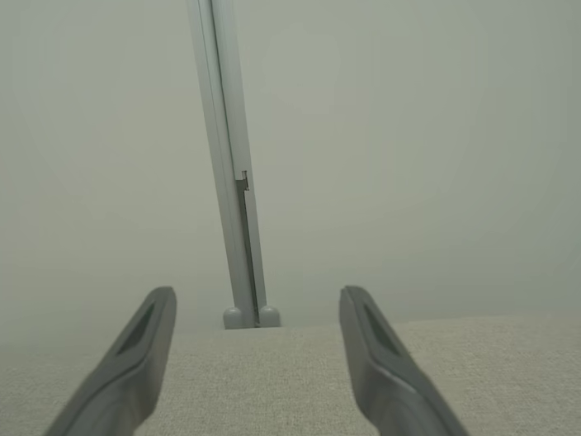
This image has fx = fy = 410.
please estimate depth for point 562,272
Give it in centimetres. 73.5
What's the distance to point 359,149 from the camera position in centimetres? 69.4
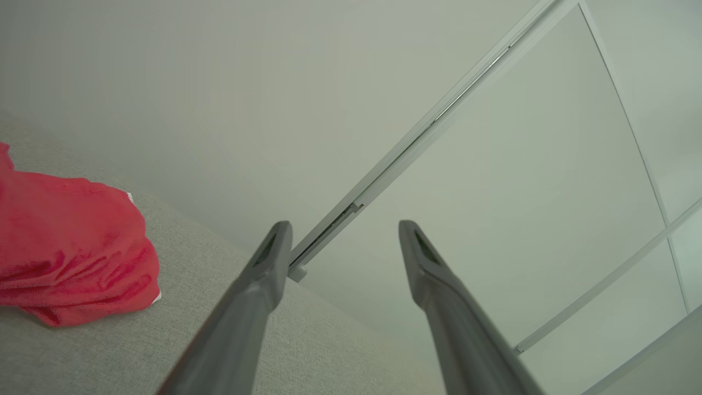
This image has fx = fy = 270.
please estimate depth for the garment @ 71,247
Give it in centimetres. 17.4
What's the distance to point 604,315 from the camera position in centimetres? 112.8
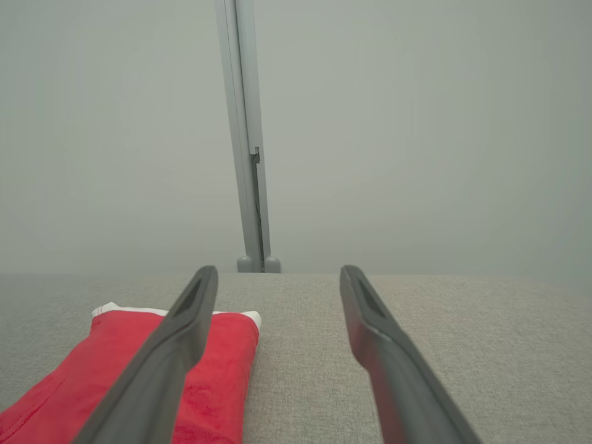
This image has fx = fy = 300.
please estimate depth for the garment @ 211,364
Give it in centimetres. 19.2
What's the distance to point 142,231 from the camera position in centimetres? 74.4
